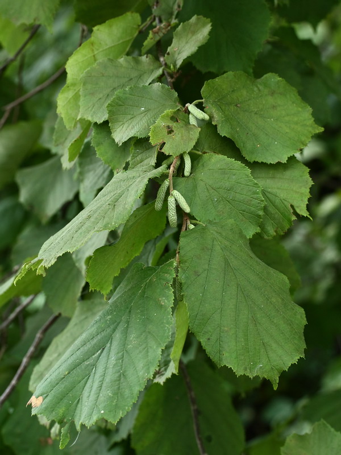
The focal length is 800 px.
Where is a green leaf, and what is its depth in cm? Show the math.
Pixel: (113, 352)
Endpoints: (62, 421), (173, 264)
Span in pixels = sqrt((173 - 62)^2 + (421 - 264)^2) = 192 px
Physical span ≈ 10.5 cm
Depth = focal length * physical span / span in pixels = 800 * 10.5 / 192 = 43.8 cm
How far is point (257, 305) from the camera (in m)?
0.43
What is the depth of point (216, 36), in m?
0.59
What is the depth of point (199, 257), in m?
0.43
